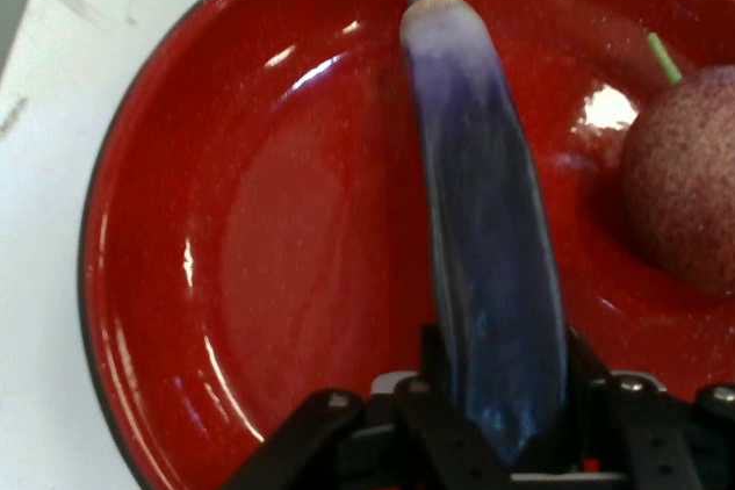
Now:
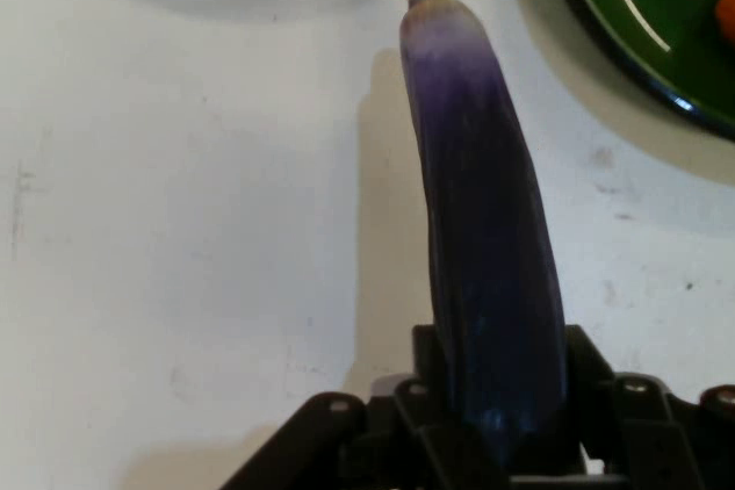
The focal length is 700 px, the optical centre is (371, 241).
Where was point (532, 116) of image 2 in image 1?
out of view
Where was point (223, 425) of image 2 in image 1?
out of view
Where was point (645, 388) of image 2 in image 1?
on the gripper
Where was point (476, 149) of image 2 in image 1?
moved
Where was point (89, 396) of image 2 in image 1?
out of view
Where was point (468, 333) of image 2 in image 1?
moved
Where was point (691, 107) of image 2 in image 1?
out of view
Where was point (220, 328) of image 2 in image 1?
out of view
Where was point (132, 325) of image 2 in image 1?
out of view
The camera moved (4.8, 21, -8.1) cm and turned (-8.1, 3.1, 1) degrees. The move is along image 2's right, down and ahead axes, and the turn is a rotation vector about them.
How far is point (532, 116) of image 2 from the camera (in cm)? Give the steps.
Match in image 1: out of view, so can't triangulate
Estimated depth: about 29.4 cm
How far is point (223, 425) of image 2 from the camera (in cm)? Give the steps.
Match in image 1: out of view, so can't triangulate
Estimated depth: about 27.6 cm
